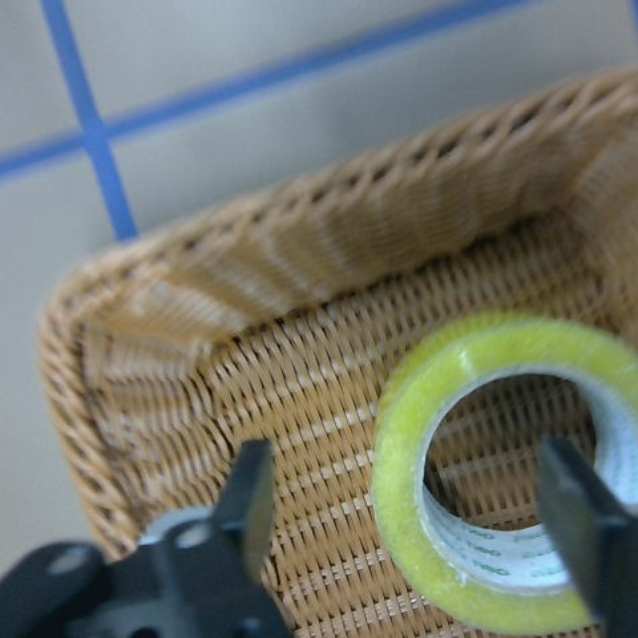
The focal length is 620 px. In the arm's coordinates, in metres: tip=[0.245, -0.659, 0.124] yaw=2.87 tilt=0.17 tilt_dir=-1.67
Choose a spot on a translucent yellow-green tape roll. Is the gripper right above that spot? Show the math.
Translucent yellow-green tape roll: at (501, 581)
Where the gripper would land: (405, 432)
Error right in the image: about 0.033 m
Error up in the image: about -0.054 m
Image right, in the arm's axes = (cos(yaw), sin(yaw)) = (cos(2.87), sin(2.87)) = (-0.963, 0.268)
Image up, in the arm's axes = (-sin(yaw), cos(yaw)) = (-0.268, -0.963)
Move = error right * image right + error up * image up = 0.033 * (-0.963, 0.268) + (-0.054) * (-0.268, -0.963) = (-0.017, 0.061) m
New position = tip + move = (0.245, -0.659) + (-0.017, 0.061) = (0.228, -0.598) m
Length of the move = sqrt((-0.017)^2 + 0.061^2) = 0.063 m
Lined up (within 0.02 m)? 0.063 >= 0.02, so no
